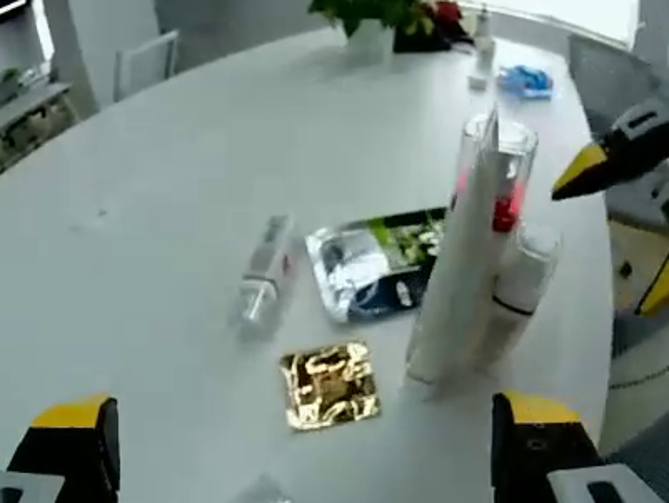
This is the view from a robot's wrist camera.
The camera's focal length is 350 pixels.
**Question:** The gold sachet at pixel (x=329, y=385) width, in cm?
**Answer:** Probably around 6.3 centimetres.

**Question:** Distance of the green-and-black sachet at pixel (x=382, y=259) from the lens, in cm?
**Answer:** Roughly 31.1 centimetres from the viewpoint.

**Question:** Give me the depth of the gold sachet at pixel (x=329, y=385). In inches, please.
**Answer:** It's 9.2 inches away.

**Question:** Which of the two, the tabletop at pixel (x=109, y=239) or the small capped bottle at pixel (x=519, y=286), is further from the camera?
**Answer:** The tabletop, by depth.

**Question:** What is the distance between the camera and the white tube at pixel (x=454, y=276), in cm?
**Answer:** Somewhere near 12.6 centimetres.

